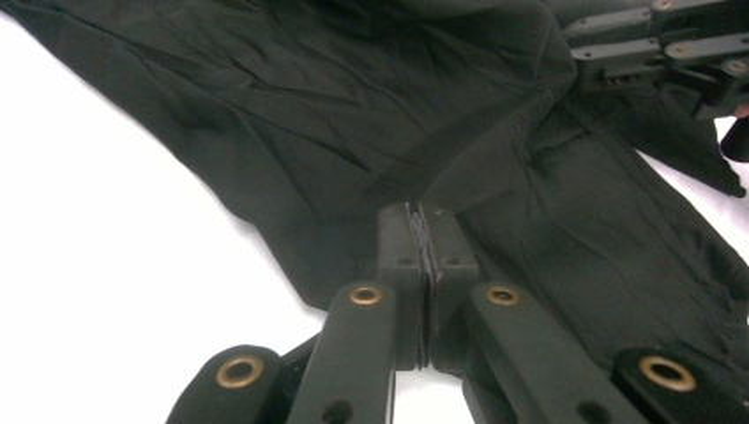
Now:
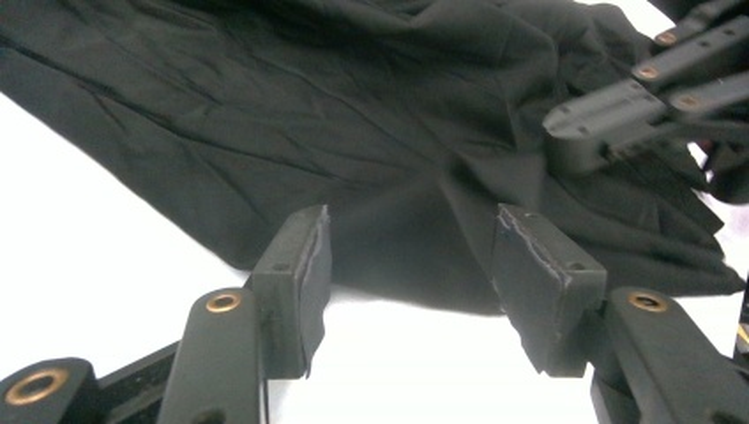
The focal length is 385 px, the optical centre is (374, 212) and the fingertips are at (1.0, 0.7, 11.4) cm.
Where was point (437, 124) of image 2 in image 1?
[474, 127]
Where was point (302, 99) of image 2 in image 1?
[345, 87]
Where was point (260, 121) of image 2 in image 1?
[304, 101]
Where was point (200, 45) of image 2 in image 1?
[247, 26]
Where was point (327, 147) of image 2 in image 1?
[368, 138]
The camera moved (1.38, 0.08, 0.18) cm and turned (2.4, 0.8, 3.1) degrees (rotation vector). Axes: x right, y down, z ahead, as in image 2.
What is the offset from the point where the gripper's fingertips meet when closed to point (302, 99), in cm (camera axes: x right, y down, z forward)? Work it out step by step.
Same point in image 1: (345, 87)
Lens distortion: small
With the camera's turn undone = (345, 87) rotated by (-2.4, -0.8, -3.1) degrees = (334, 106)
Parallax in x = 334 − 302 = 32 px
Pixels from centre = 334 − 374 = -40 px
Depth = (focal length × move right − pixels from centre × move ahead) / parallax = (385 × 1.38 − (-40) × 0.18) / 32 = (531.3 − (-7.2)) / 32 = 538.5 / 32 = 16.8 cm
Right of the camera = (x − centre x) × depth / focal length = (302 − 374) × 16.8 / 385 = -3.1 cm
Down from the camera = (y − centre y) × depth / focal length = (99 − 212) × 16.8 / 385 = -4.9 cm
Offset = (right, down, depth) − fingertips = (-3.1, -4.9, 16.8) − (1.0, 0.7, 11.4) = (-4.1, -5.6, 5.4) cm
Between the fingers? no
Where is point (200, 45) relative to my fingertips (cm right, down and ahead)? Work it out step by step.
Same point in image 1: (247, 26)
Lens distortion: small
With the camera's turn undone = (247, 26) rotated by (-2.4, -0.8, -3.1) degrees = (234, 52)
Parallax in x = 234 − 200 = 34 px
Pixels from centre = 234 − 374 = -140 px
Depth = (focal length × move right − pixels from centre × move ahead) / parallax = (385 × 1.38 − (-140) × 0.18) / 34 = (531.3 − (-25.2)) / 34 = 556.5 / 34 = 16.4 cm
Right of the camera = (x − centre x) × depth / focal length = (200 − 374) × 16.4 / 385 = -7.4 cm
Down from the camera = (y − centre y) × depth / focal length = (45 − 212) × 16.4 / 385 = -7.1 cm
Offset = (right, down, depth) − fingertips = (-7.4, -7.1, 16.4) − (1.0, 0.7, 11.4) = (-8.4, -7.8, 5.0) cm
Between the fingers? no
